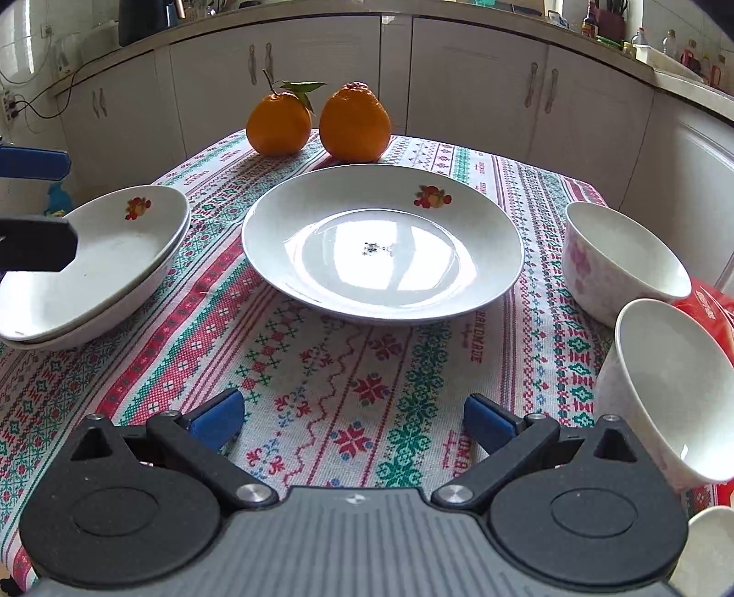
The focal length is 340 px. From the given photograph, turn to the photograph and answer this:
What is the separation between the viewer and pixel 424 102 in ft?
2.736

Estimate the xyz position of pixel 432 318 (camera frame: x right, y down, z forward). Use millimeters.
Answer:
(35, 2, 152)

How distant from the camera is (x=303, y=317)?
0.194 m

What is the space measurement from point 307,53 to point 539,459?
1092 mm

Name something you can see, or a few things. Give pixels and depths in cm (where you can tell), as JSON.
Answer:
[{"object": "plain white bowl", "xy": [665, 391]}, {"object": "pink-flowered bowl", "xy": [624, 262]}, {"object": "red package", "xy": [709, 299]}, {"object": "large plate", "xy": [381, 244], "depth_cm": 24.2}, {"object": "stacked plates", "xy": [106, 262], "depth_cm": 21.6}]

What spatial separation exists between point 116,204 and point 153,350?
168mm

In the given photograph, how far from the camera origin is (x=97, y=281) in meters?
0.202

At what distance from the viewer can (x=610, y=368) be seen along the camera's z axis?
0.391ft

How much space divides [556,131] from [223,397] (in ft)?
3.527

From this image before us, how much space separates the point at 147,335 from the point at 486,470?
7.63 inches

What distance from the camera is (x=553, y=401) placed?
0.155 metres

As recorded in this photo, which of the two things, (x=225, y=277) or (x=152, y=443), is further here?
(x=225, y=277)

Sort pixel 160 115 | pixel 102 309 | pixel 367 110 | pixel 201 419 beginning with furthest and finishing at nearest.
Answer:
pixel 160 115 → pixel 367 110 → pixel 102 309 → pixel 201 419

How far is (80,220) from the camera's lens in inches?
8.94

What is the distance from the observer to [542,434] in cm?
7.6

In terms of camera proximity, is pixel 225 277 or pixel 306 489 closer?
pixel 306 489

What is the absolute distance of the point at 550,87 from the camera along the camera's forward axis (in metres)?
0.682

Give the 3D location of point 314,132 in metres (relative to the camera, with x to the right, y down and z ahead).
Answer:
(-0.061, -0.270, 0.451)
